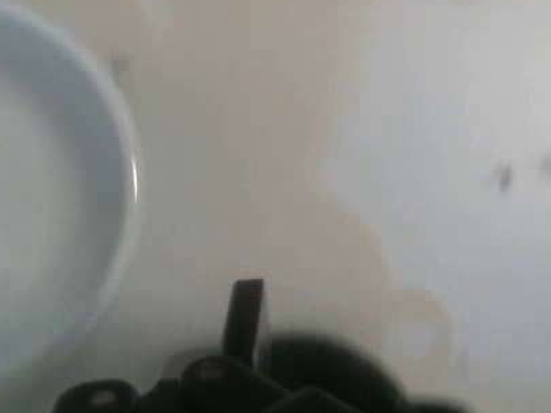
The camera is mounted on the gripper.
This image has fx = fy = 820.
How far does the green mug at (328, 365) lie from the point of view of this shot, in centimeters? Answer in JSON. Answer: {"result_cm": 35}
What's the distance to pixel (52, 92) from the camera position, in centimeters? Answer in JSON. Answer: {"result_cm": 34}
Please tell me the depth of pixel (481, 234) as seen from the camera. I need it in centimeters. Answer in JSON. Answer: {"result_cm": 37}
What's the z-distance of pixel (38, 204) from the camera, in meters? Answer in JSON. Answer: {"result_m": 0.37}
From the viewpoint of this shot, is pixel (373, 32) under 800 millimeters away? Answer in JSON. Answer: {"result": true}
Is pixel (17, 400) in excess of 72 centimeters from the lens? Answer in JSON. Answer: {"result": false}
